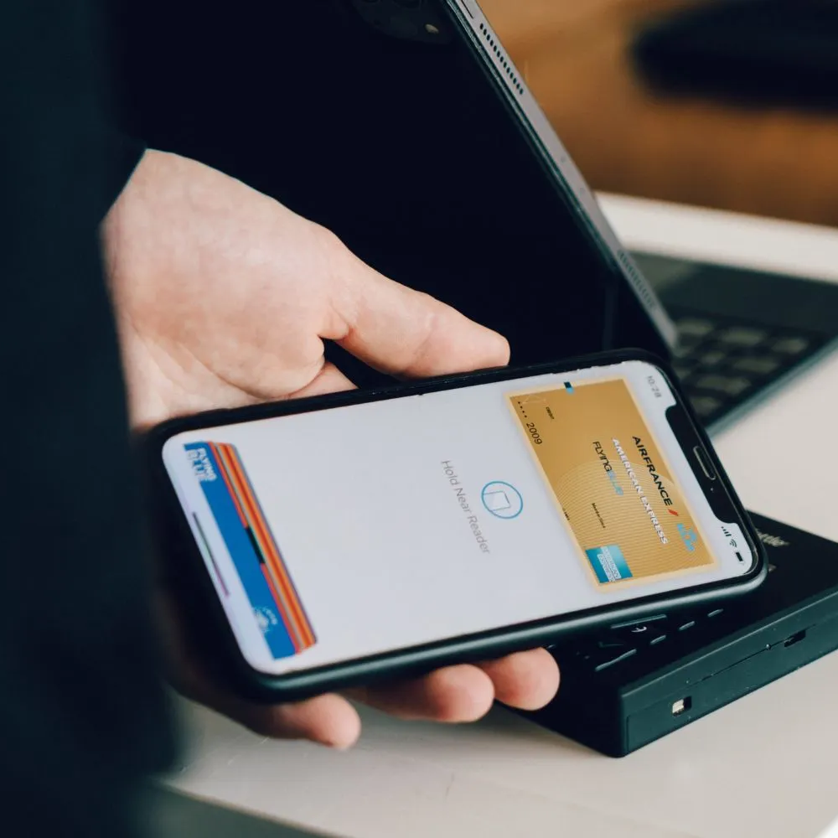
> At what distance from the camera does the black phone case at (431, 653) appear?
about 23.7 inches
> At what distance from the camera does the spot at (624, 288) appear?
about 31.1 inches
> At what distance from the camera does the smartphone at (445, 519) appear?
about 25.0 inches
